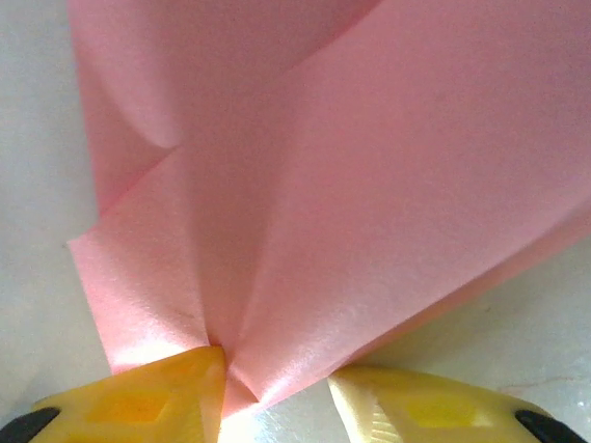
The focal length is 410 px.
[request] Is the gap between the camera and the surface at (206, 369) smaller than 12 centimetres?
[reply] Yes
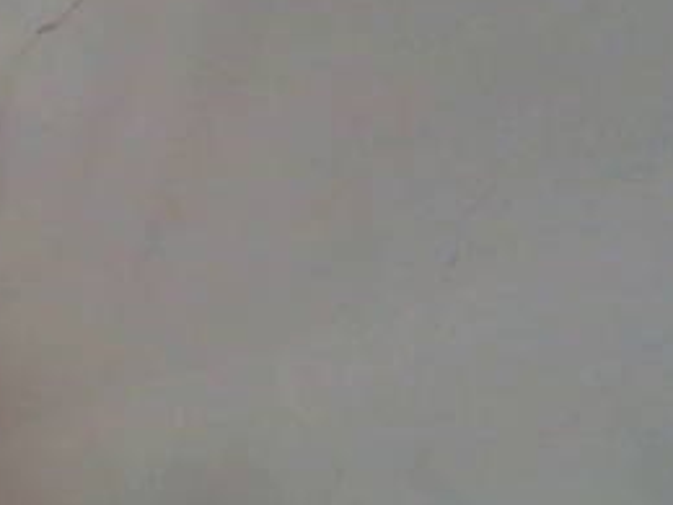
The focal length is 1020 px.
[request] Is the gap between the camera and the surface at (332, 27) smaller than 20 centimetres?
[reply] No
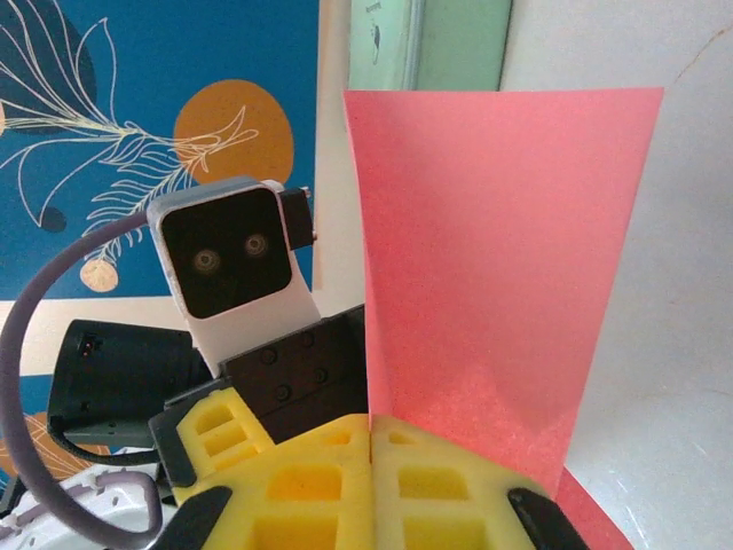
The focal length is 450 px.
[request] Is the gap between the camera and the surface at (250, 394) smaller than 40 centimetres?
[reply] Yes
